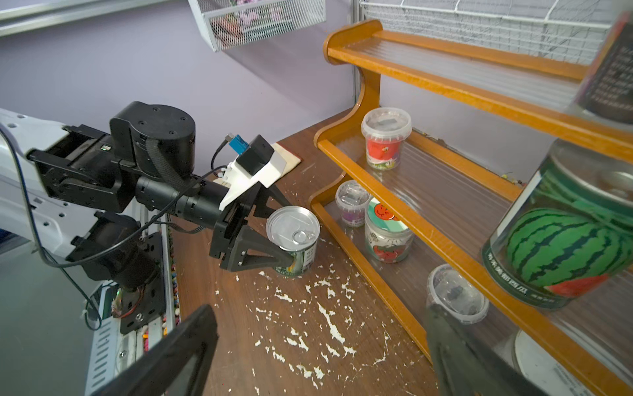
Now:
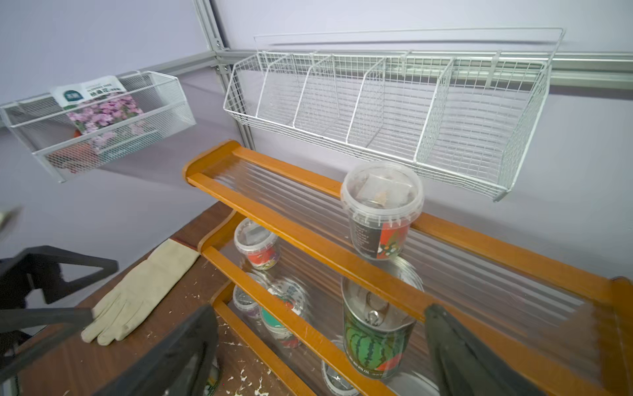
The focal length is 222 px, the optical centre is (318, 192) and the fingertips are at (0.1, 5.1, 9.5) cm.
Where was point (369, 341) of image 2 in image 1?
[583, 234]
